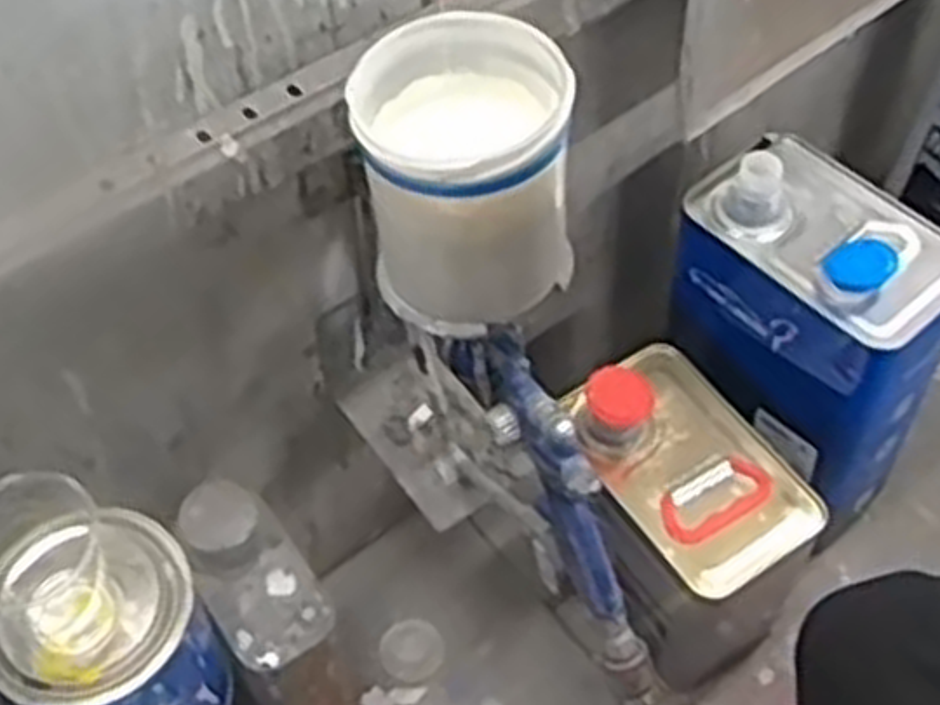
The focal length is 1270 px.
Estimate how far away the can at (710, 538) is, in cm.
86.0
